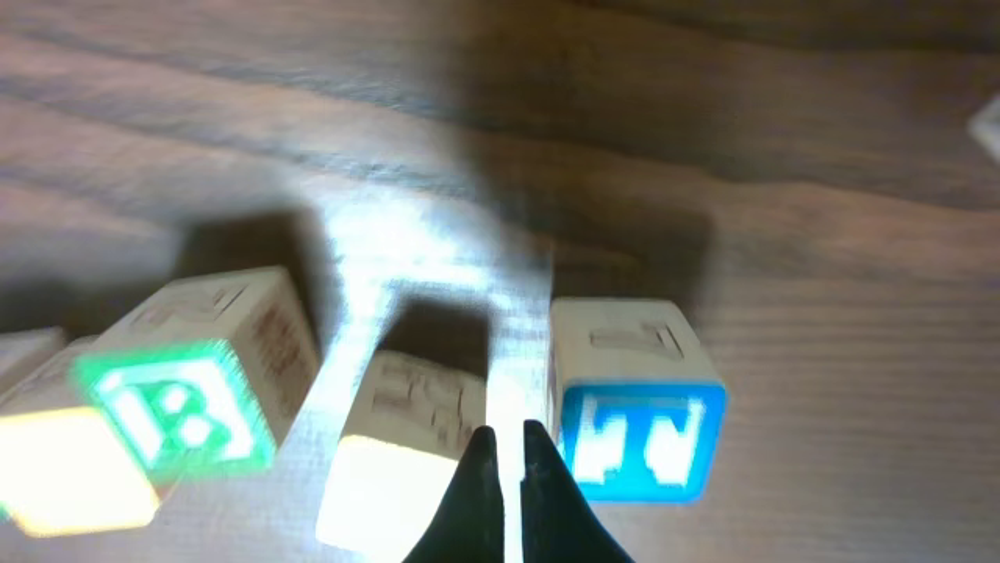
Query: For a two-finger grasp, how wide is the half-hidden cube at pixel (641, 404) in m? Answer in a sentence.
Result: It's about 0.030m across.
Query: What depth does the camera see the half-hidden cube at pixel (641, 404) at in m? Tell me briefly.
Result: Close to 0.091m.
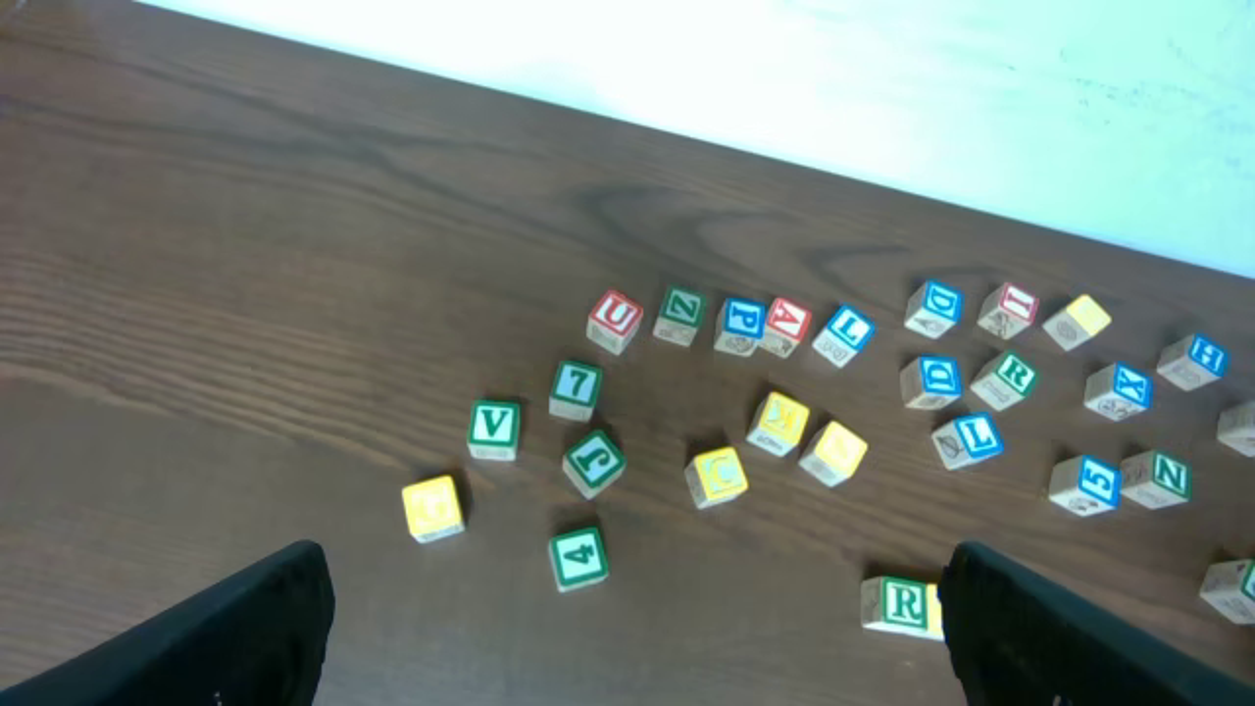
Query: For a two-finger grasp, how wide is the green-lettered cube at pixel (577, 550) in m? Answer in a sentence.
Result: It's about 0.032m across.
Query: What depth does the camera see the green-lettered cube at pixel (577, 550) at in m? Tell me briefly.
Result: Close to 0.386m.
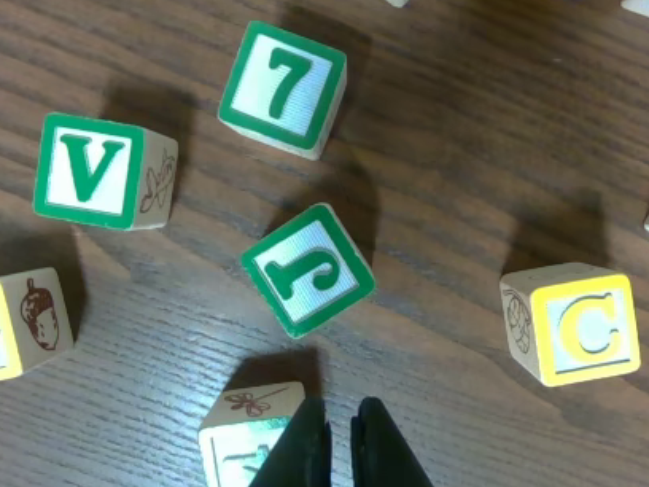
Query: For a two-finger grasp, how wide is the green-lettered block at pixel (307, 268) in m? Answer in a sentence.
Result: It's about 0.030m across.
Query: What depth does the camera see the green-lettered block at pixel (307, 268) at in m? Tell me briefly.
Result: Close to 0.150m.
